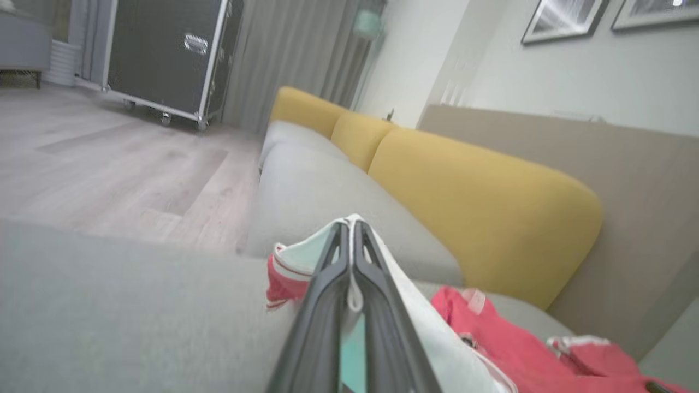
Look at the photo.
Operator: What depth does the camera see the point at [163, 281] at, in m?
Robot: 0.276
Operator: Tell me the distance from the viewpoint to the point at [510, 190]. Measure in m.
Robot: 0.750
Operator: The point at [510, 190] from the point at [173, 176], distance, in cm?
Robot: 152.7
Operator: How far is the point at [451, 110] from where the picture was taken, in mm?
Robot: 1588
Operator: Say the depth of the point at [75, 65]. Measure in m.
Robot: 2.163
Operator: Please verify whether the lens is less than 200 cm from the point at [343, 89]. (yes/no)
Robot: No
